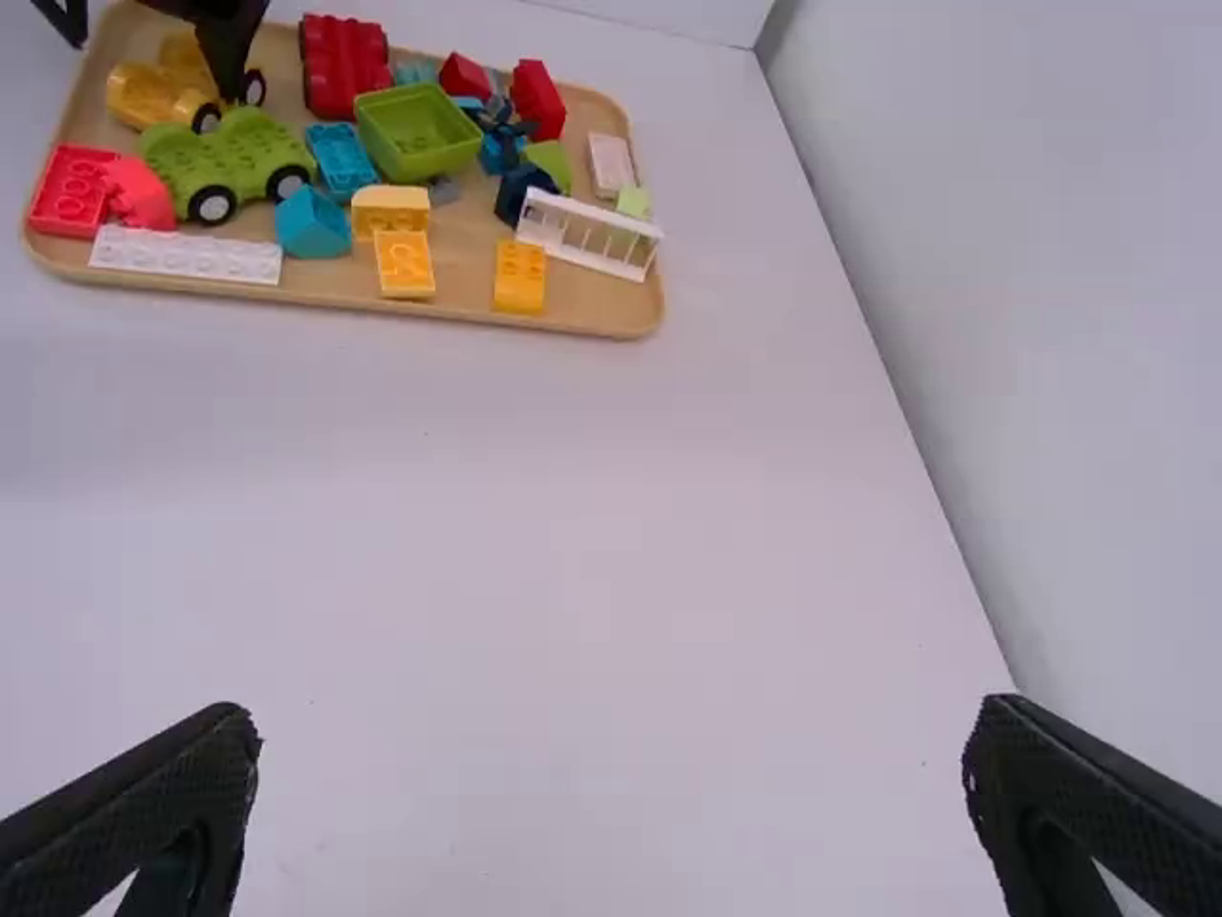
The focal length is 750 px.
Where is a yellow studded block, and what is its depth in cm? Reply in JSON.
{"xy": [520, 287], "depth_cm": 47.6}
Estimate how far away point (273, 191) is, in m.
0.462
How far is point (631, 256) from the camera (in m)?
0.532
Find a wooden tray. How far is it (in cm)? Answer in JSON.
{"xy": [587, 304], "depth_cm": 51.2}
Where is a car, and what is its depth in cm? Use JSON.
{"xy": [252, 157], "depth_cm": 45.8}
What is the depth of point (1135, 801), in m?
0.066
